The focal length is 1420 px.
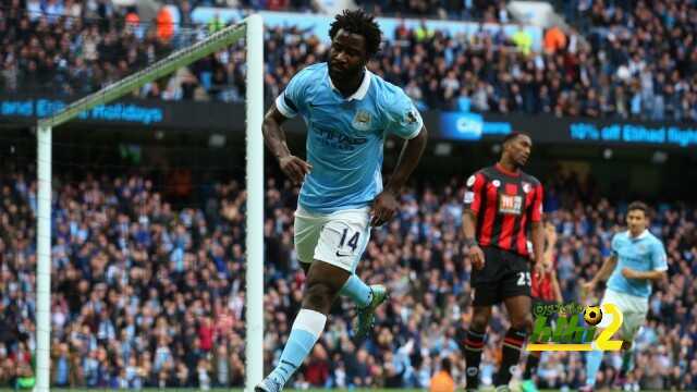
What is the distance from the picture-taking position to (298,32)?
29.7 meters

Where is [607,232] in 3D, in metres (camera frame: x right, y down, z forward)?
(5.45, 0.77, 29.98)

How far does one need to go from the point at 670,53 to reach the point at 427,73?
23.6 feet

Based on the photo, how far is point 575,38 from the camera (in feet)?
112

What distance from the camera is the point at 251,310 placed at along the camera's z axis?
10.3 meters

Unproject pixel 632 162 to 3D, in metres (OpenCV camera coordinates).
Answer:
(7.15, -0.84, 35.88)

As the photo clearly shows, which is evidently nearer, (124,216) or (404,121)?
(404,121)

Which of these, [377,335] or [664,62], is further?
[664,62]

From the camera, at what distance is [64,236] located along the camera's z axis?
2006 centimetres

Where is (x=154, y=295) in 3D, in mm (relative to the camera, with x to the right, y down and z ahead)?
(-2458, 1260, 18000)

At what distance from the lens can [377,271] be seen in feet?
83.3

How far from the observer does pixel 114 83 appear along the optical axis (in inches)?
534

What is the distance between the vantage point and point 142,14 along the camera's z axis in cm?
3075

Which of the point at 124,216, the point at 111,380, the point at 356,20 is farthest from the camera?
the point at 124,216

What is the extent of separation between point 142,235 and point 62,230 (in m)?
1.17

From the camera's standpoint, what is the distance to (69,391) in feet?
48.5

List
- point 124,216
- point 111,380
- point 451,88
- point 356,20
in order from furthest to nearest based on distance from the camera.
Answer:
point 451,88 → point 124,216 → point 111,380 → point 356,20

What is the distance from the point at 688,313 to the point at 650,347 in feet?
7.42

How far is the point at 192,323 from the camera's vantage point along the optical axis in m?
18.0

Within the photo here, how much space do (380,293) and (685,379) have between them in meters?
15.9

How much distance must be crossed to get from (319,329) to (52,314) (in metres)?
9.87

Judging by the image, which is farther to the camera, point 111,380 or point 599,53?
point 599,53

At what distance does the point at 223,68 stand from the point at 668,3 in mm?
13877
